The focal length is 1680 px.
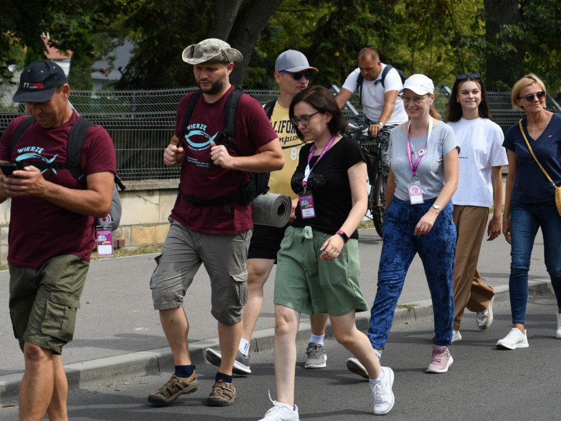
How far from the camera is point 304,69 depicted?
11.5 metres

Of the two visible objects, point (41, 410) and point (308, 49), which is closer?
point (41, 410)

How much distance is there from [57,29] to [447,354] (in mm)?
29492

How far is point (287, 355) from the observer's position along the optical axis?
8.78 m

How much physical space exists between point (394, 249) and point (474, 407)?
148cm

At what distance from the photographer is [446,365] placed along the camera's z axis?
11.5 metres

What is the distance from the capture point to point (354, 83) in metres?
18.6

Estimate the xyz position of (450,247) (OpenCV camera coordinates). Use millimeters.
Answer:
(1106, 239, 10972)

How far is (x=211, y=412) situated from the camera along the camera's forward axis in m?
9.72

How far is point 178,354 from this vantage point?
32.9 ft

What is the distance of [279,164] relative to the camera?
32.0 ft

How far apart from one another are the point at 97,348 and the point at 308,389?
6.30 feet

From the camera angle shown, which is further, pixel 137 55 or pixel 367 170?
pixel 137 55

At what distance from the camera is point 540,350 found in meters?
12.7

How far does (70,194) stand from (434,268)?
399 cm

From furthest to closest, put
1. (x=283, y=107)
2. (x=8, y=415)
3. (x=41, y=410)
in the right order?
(x=283, y=107) > (x=8, y=415) > (x=41, y=410)

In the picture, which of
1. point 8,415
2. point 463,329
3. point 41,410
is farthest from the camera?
point 463,329

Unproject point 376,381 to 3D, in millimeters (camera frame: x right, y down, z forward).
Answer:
(537, 961, 9451)

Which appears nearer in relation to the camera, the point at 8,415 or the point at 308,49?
the point at 8,415

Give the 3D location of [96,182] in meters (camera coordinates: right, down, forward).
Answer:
(-0.86, -0.13, 7.84)

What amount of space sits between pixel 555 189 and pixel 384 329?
2817 millimetres

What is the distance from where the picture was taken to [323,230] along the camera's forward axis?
9.27 metres

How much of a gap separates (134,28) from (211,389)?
33.2 metres
